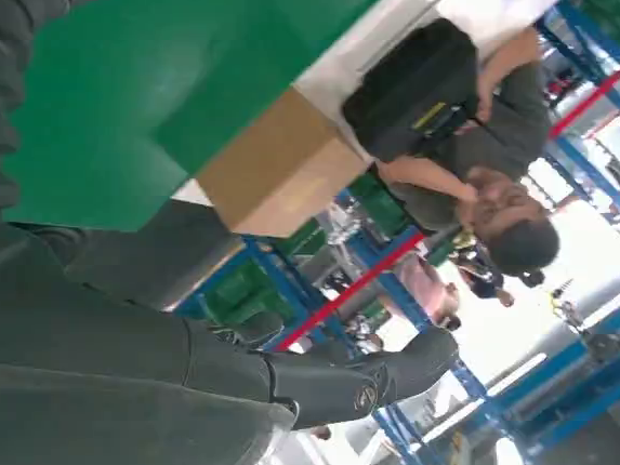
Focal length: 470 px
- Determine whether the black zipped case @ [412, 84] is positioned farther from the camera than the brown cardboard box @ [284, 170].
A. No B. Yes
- B.
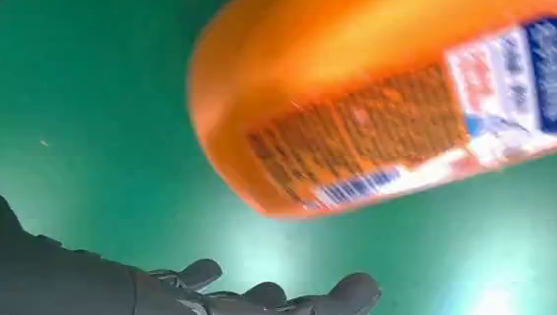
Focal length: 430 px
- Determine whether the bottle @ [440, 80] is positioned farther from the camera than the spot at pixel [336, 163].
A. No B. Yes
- A.
